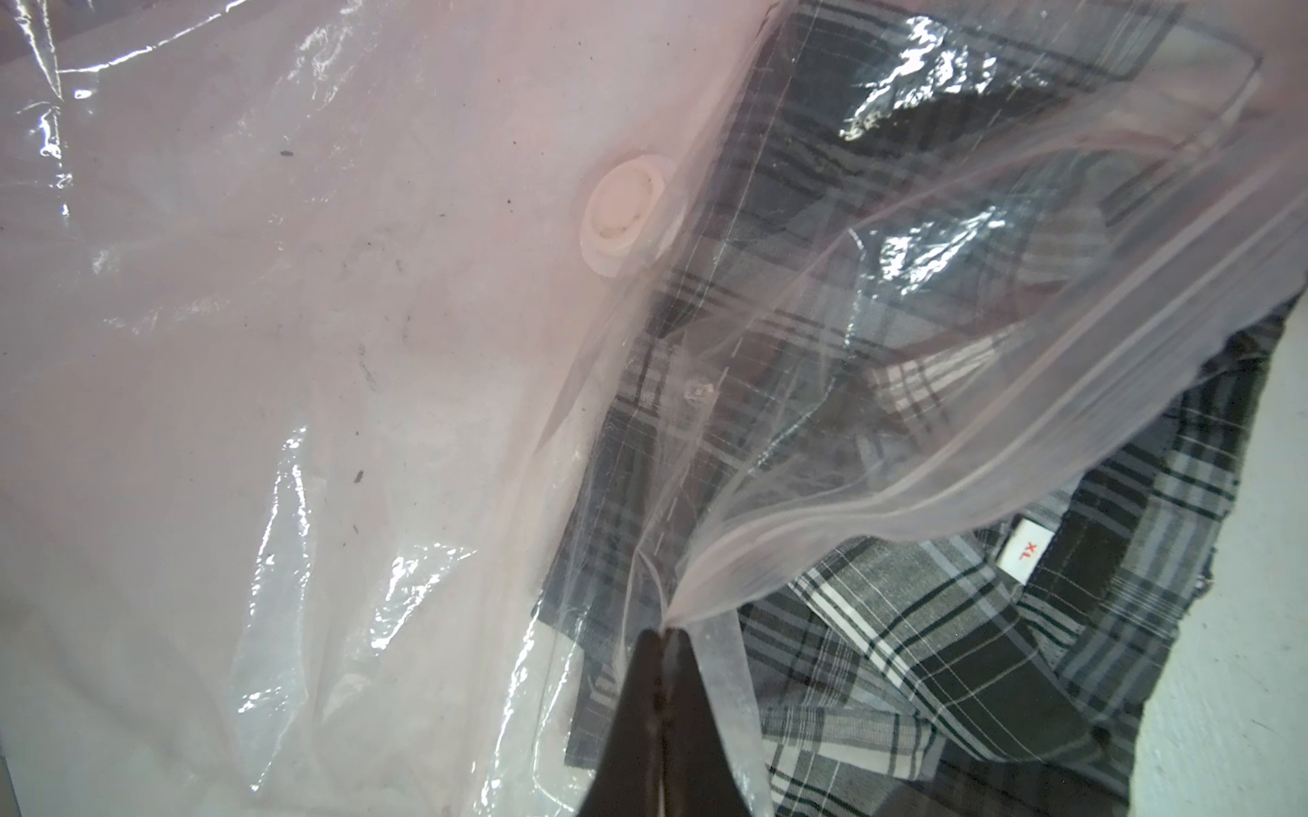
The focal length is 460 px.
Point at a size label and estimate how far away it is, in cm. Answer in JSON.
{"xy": [1029, 542], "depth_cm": 15.8}
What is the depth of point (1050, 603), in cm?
16.0
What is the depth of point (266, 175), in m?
0.235
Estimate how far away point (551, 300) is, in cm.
21.4
